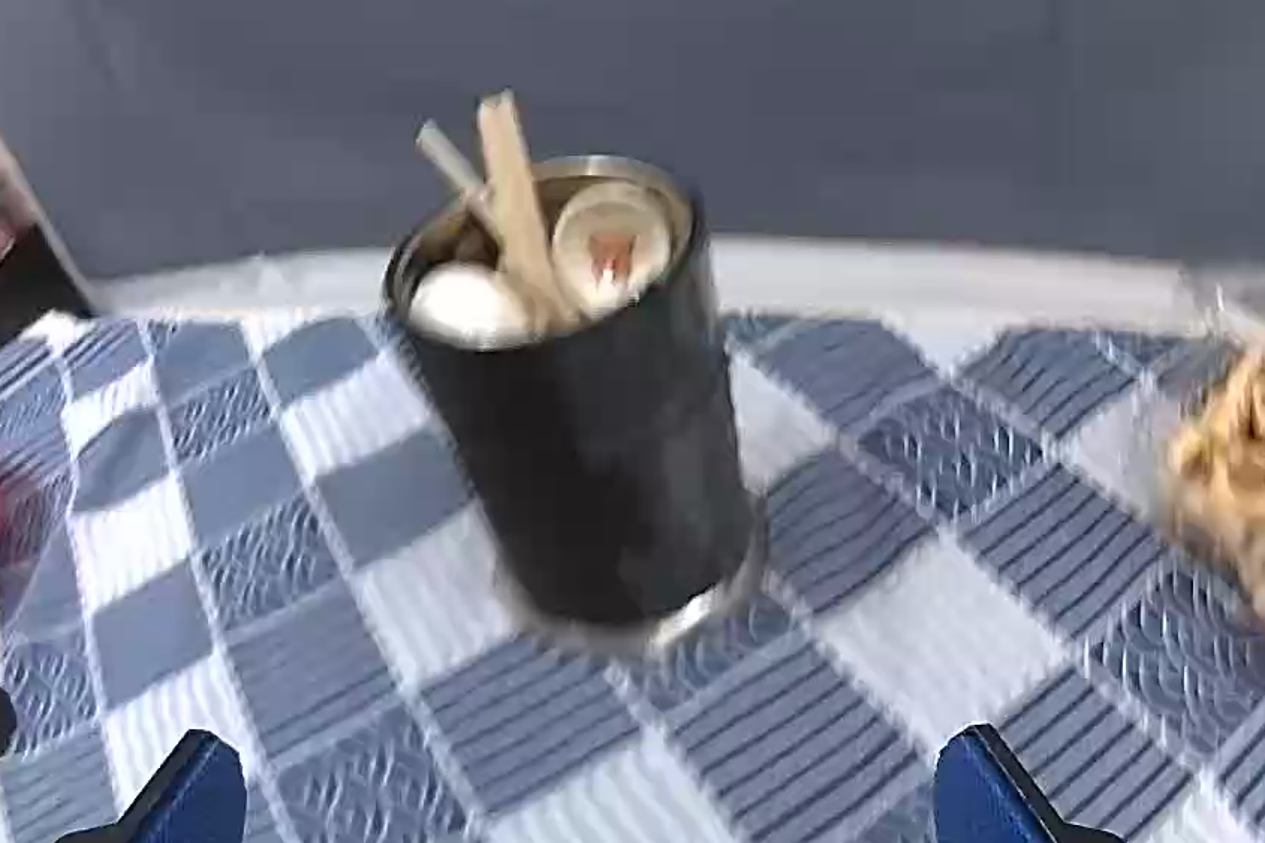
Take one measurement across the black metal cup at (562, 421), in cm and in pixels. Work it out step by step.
True size ~ 9.6 cm
Edges: (462, 466), (723, 349)
Apparent size = sqrt((723 - 462)**2 + (466 - 349)**2) = 286 px
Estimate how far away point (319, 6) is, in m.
0.473
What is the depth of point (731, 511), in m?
0.350
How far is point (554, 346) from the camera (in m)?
0.258
